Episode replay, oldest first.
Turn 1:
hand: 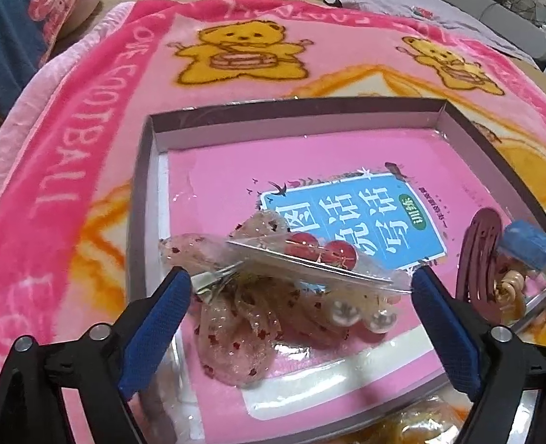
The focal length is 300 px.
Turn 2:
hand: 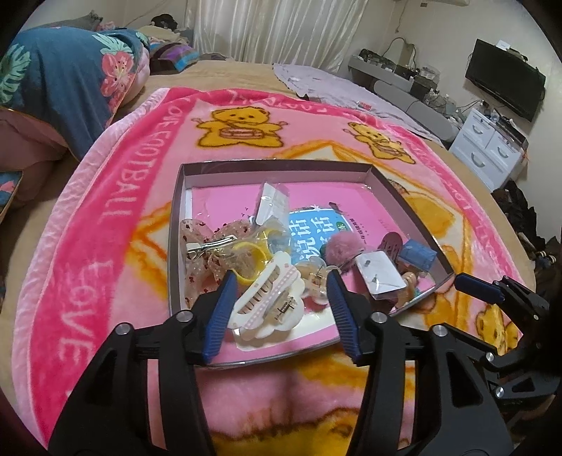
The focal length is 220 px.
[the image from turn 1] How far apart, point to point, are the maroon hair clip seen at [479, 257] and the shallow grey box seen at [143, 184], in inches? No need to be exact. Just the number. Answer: 10
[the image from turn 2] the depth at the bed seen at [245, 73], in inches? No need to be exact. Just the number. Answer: 35
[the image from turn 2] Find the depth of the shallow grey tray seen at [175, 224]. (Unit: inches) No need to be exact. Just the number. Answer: 8
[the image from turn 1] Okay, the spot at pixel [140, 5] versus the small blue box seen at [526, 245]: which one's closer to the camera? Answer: small blue box seen at [526, 245]
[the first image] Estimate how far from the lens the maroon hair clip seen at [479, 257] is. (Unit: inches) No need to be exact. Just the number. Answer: 7
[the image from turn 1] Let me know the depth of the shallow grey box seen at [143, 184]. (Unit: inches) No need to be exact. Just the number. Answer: 7
